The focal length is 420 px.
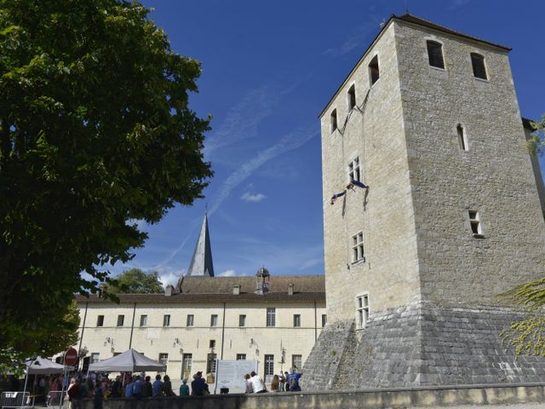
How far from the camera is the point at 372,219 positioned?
616 inches

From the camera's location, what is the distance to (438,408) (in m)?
9.39

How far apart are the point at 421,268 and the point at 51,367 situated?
1486cm

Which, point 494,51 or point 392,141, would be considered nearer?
point 392,141

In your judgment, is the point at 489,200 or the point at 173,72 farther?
the point at 489,200

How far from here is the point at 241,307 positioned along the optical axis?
36.5 m

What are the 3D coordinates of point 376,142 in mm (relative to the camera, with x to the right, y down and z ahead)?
(4024, -2378, 16117)

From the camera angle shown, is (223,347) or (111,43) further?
(223,347)

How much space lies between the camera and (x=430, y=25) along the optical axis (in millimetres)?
17018

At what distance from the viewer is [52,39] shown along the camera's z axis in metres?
7.34

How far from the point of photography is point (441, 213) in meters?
13.4

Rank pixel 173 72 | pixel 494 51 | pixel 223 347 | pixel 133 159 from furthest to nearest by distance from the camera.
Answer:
pixel 223 347, pixel 494 51, pixel 173 72, pixel 133 159

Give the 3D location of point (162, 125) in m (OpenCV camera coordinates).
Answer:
(-1.97, -1.41, 7.49)

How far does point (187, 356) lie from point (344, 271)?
23.0 m

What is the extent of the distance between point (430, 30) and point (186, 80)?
39.4 feet

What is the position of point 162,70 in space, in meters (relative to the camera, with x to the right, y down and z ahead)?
(-2.34, -2.84, 8.87)

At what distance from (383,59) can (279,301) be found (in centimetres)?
2458

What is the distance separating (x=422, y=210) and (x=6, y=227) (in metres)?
11.2

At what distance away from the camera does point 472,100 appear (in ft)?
52.8

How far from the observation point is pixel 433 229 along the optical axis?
13.1 metres

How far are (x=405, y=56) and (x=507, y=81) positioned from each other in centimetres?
503

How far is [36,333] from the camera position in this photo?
281 inches

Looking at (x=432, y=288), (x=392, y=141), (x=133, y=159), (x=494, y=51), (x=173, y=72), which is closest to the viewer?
(x=133, y=159)
